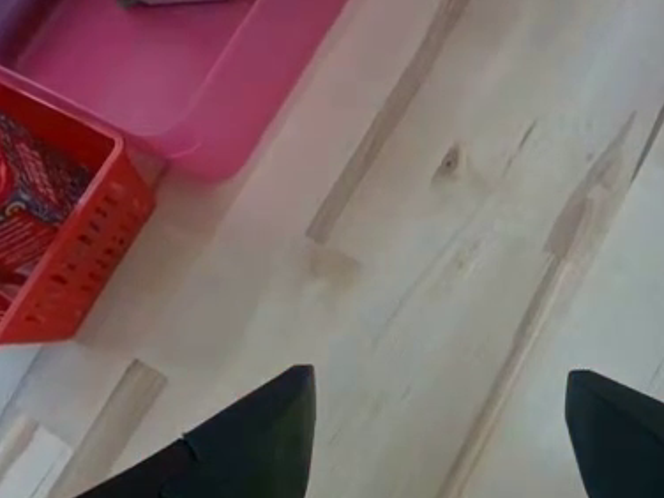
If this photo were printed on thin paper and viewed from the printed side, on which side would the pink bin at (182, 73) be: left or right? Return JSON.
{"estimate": "left"}
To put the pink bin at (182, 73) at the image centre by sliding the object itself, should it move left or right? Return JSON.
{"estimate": "right"}
